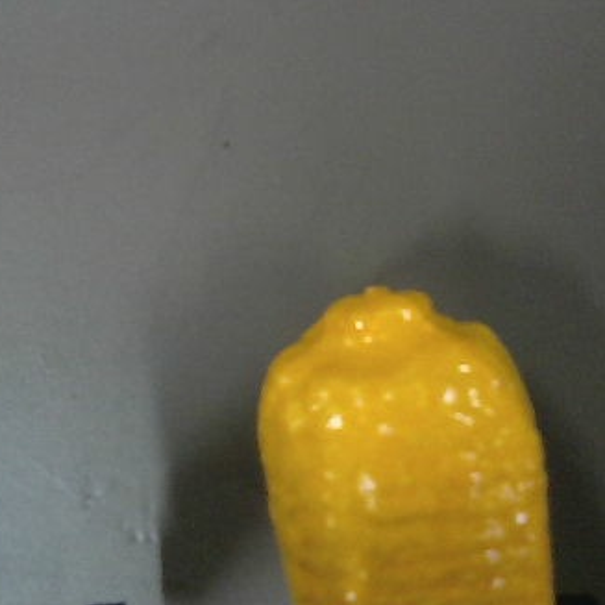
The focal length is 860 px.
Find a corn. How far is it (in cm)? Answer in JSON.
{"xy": [402, 452], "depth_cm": 12.2}
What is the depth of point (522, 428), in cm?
12.5
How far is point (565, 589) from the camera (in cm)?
15.8
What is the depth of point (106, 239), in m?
0.152
